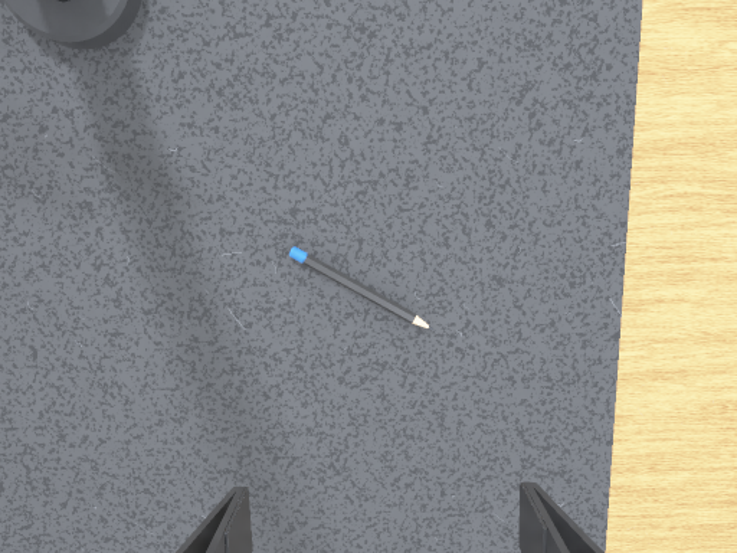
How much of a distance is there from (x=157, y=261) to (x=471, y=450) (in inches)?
11.46

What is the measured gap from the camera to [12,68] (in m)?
0.34

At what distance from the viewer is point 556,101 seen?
13.87 inches

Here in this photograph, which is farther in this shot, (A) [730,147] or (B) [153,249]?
(A) [730,147]

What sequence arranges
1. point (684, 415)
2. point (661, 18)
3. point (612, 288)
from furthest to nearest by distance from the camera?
point (684, 415) → point (661, 18) → point (612, 288)

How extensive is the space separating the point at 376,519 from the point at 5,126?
0.42 metres

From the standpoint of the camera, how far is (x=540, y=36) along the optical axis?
34.5 centimetres

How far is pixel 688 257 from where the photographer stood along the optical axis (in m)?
1.06

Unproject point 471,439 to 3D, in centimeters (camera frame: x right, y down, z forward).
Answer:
(8.4, 13.4, 39.7)

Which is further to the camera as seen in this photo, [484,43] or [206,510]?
[206,510]

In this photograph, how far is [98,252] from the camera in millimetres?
365

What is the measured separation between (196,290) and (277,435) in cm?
13.4

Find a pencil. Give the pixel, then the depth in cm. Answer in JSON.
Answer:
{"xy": [357, 287], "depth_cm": 36.5}

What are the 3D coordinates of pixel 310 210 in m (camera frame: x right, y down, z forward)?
(-0.044, -0.049, 0.363)

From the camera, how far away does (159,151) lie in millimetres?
353

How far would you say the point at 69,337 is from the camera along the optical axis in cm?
37.6

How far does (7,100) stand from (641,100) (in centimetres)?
107.5

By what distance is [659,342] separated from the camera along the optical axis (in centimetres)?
108.8
